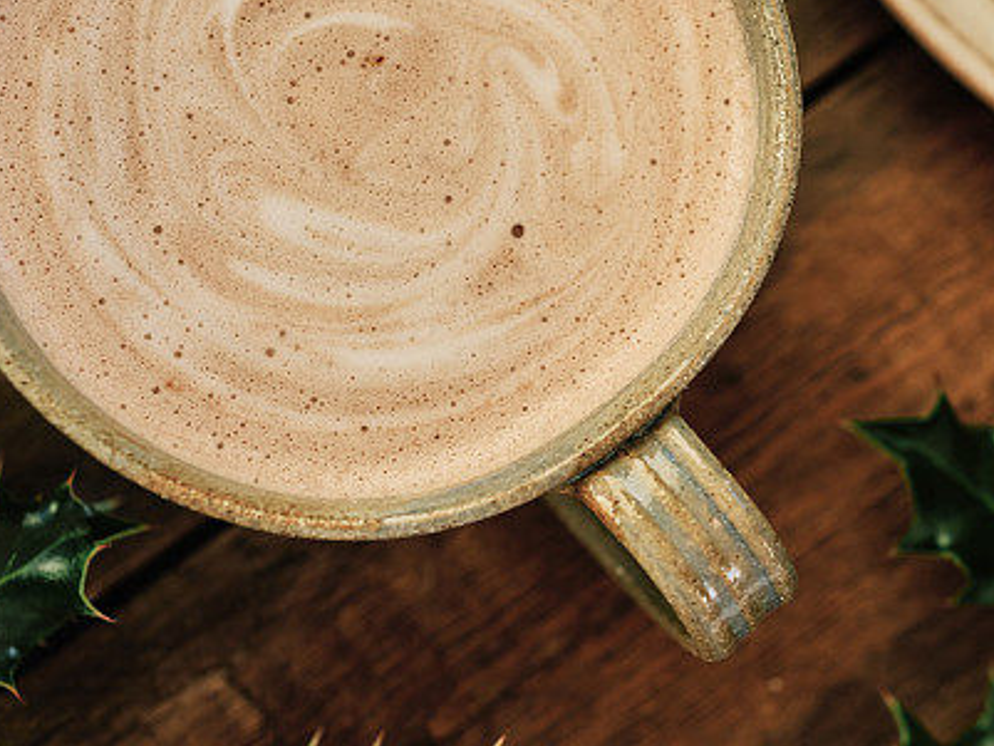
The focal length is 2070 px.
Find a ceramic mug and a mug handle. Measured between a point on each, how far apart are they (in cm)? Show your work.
Ceramic mug: at (598, 452), depth ≈ 30.1 cm
Mug handle: at (680, 539), depth ≈ 29.1 cm
Offset across the image ≈ 1.6 cm
Depth offset = 30.1 - 29.1 = 1.0 cm
Total distance = √(offset across the image² + depth offset²) = √(1.6² + 1.0²) = 1.9 cm
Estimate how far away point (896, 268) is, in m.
0.363
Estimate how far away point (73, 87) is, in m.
0.309
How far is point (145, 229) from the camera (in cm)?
31.1
